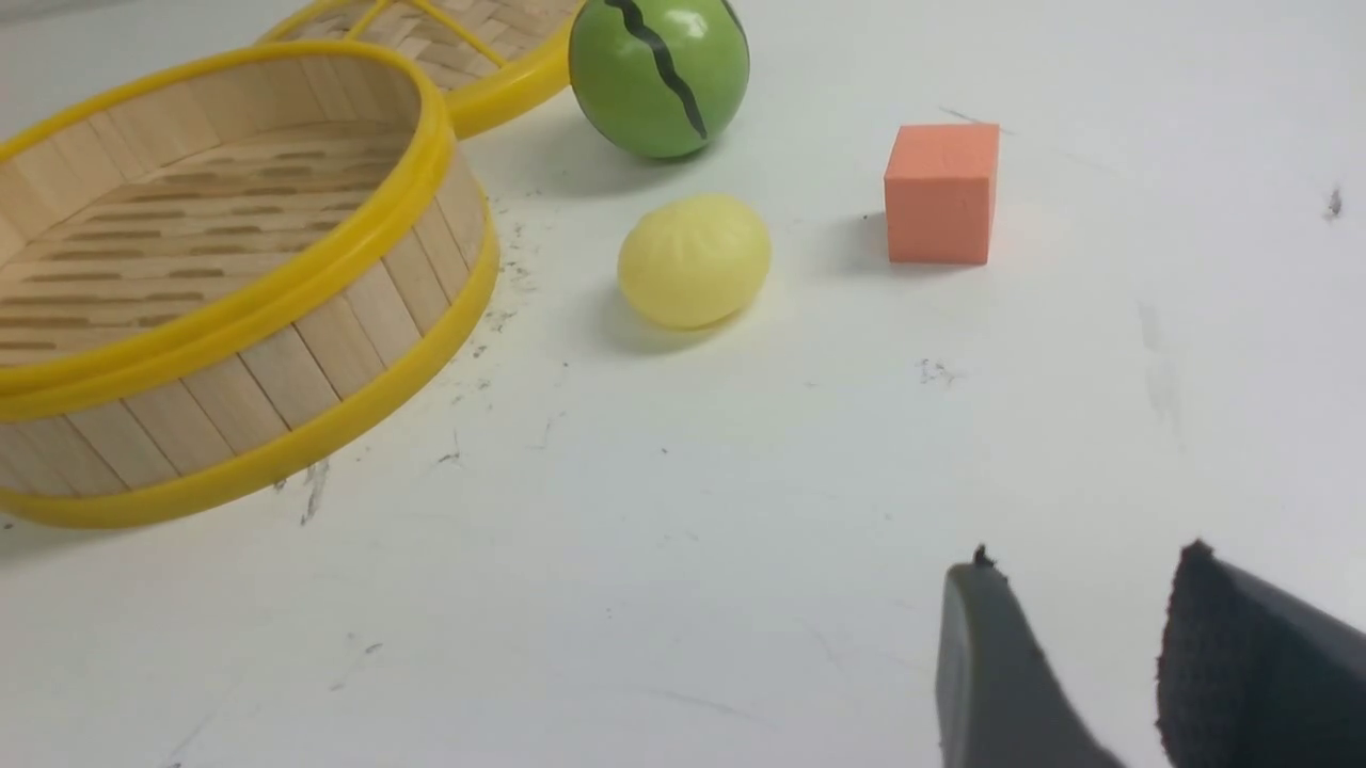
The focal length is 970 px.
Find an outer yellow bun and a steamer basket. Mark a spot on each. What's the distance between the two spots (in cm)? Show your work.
Outer yellow bun: pixel (695, 249), depth ≈ 31.0 cm
Steamer basket: pixel (249, 246), depth ≈ 38.4 cm
Gap across the image ≈ 17.7 cm
Depth gap = 38.4 - 31.0 = 7.4 cm
Straight-line distance = √(gap across the image² + depth gap²) = √(17.7² + 7.4²) = 19.2 cm
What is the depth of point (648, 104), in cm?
37.1
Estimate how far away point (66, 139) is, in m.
0.408
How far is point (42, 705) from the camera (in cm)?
28.2
